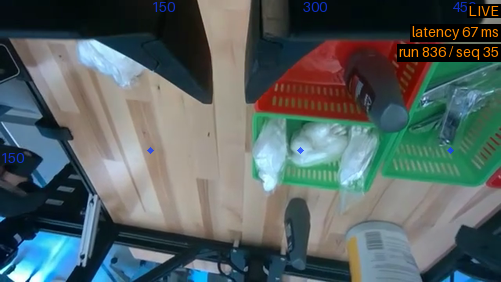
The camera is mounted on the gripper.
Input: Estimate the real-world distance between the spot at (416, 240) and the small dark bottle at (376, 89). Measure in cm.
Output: Roughly 41.0 cm.
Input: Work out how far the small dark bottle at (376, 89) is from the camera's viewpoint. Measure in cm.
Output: Roughly 20.7 cm.
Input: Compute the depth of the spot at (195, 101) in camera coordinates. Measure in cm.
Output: Roughly 34.9 cm.
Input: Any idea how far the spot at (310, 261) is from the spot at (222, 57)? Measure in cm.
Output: Roughly 48.6 cm.
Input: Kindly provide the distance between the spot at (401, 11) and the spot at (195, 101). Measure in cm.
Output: Roughly 33.0 cm.
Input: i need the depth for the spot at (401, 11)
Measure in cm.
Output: Roughly 3.5 cm.
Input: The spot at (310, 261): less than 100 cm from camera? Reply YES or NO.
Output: YES.
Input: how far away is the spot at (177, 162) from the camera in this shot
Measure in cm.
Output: Roughly 43.7 cm.
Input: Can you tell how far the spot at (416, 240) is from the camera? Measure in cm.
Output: Roughly 47.1 cm.
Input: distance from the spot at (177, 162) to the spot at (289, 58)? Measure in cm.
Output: Roughly 39.9 cm.
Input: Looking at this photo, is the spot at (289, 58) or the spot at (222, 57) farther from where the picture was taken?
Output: The spot at (222, 57).
